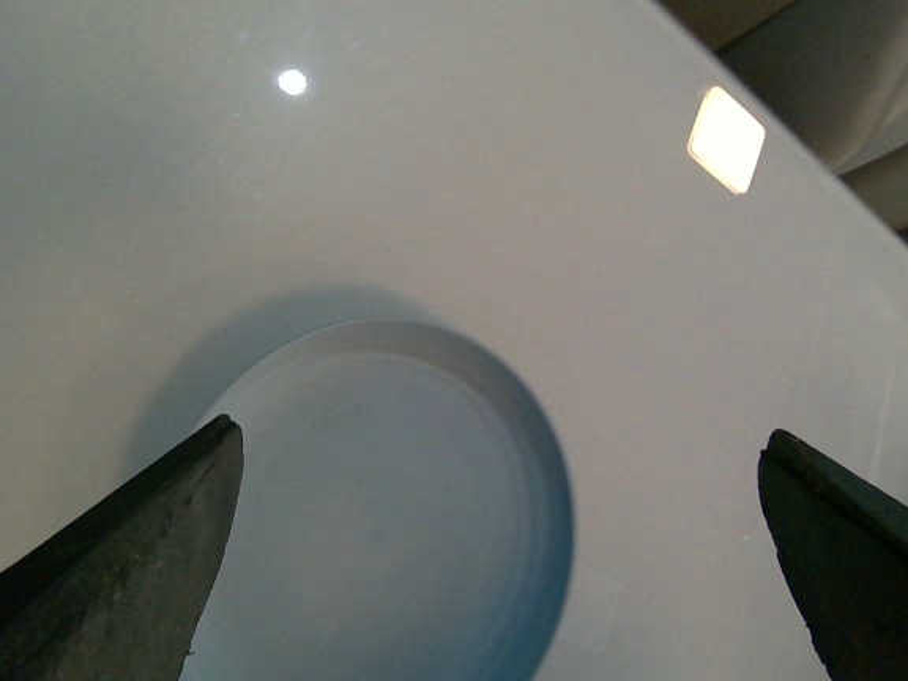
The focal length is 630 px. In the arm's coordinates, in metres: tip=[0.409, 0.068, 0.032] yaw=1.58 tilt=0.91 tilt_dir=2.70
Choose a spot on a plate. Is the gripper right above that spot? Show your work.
Plate: pixel (544, 468)
Going straight down, the gripper lands at: (225, 465)
Offset right in the picture ≈ 0.150 m
Offset up in the picture ≈ 0.003 m
Picture right, in the arm's axes = (cos(yaw), sin(yaw)) = (cos(1.58), sin(1.58)) = (-0.009, 1.000)
Picture up, in the arm's axes = (-sin(yaw), cos(yaw)) = (-1.000, -0.009)
Move = offset right · picture right + offset up · picture up = 0.150 · (-0.009, 1.000) + 0.003 · (-1.000, -0.009) = (-0.004, 0.150) m
New position = tip + move = (0.409, 0.068) + (-0.004, 0.150) = (0.405, 0.218) m
Distance to move = √((-0.004)² + 0.150²) = 0.150 m
Lined up (within 0.02 m)? 0.150 ≥ 0.02, so no
